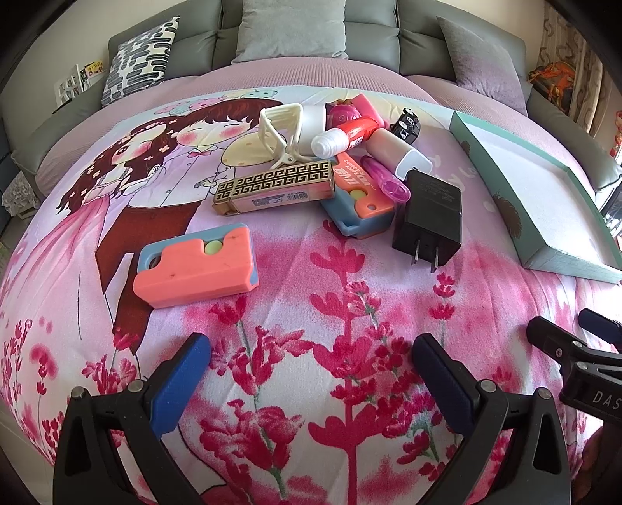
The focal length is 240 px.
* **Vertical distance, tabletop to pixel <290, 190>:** 0.020 metres.
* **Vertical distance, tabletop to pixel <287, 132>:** 0.034 metres.
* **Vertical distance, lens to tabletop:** 0.108 metres.
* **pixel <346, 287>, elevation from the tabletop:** 0.000 metres.
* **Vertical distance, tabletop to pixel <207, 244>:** 0.015 metres.
